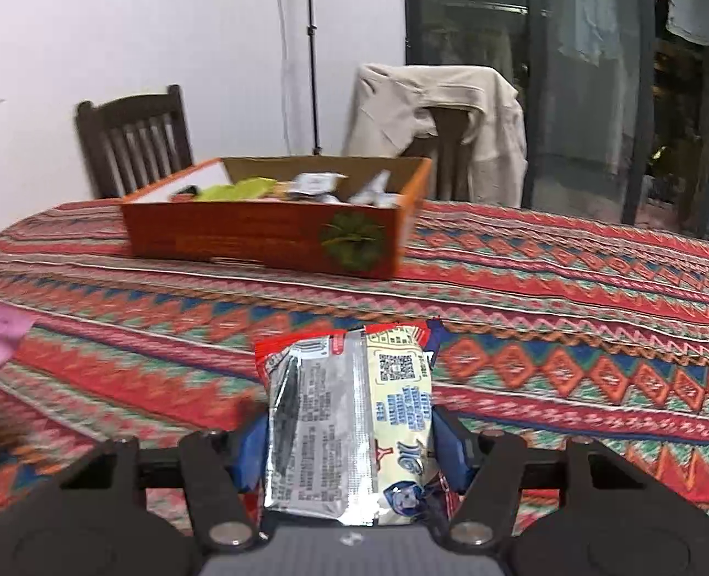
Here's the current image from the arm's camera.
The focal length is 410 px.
Comparing how far pixel 659,144 and pixel 355,95 are from the camera, the farther is pixel 659,144.
The distance between the lens and pixel 338,341 is 15.9 cm.
The camera is separated from pixel 622,248 by 43.3 cm.
Along the camera's viewing axis, pixel 148,474 is 7.8 cm out.
In this image, the depth of pixel 405,441 is roughly 12.3 cm.
